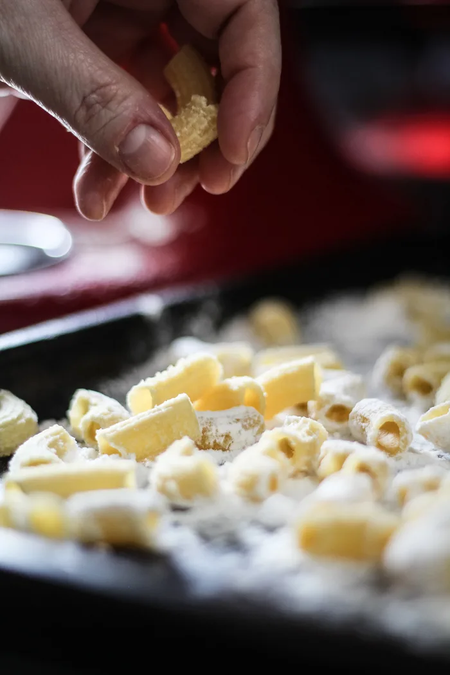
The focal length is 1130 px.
(1) Give me the range from the camera to the pale yellow pasta near (72, 477). Use inches. Use a full sentence.
Solution: The pale yellow pasta near (72, 477) sits 13.8 in from the camera.
(2) Give me the range from the camera to the pasta with flour coating near (150, 430). Use inches. Use a full sentence.
Solution: The pasta with flour coating near (150, 430) sits 15.2 in from the camera.
(3) Give me the range from the camera to the point at (361, 544). Use inches. Use a full sentence.
Solution: The point at (361, 544) sits 12.5 in from the camera.
